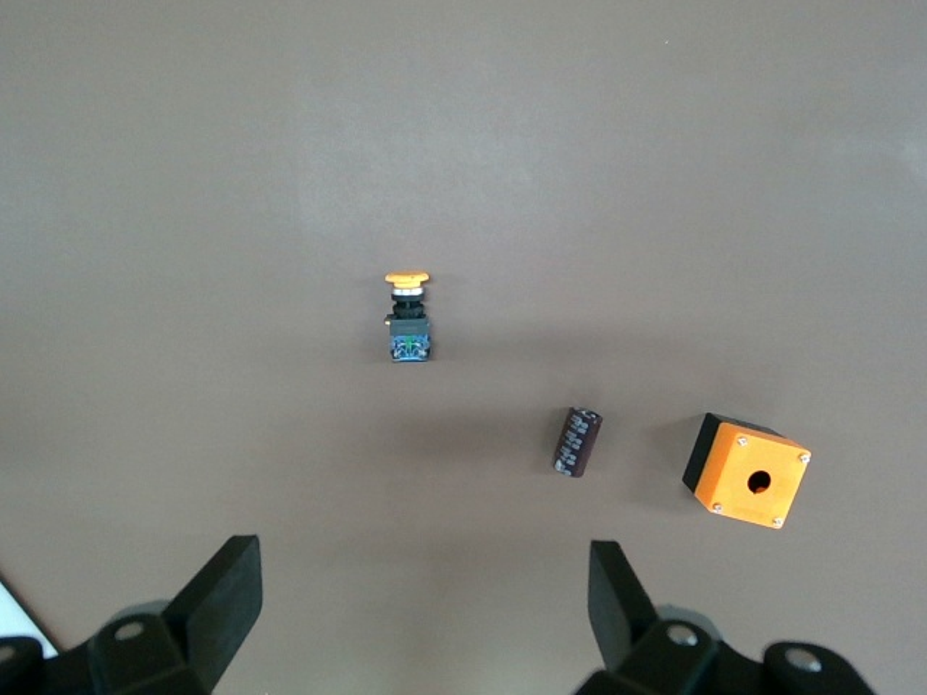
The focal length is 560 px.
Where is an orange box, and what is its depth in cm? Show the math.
Location: (746, 469)
Edge pixels: (728, 517), (760, 428)
Span in the image = sqrt((760 - 728)^2 + (517 - 428)^2) = 95 px
Physical span: about 8.5 cm
Depth = focal length * physical span / span in the image = 560 * 8.5 / 95 = 50.1 cm
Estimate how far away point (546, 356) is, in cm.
53.5
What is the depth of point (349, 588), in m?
0.581
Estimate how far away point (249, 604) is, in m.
0.144
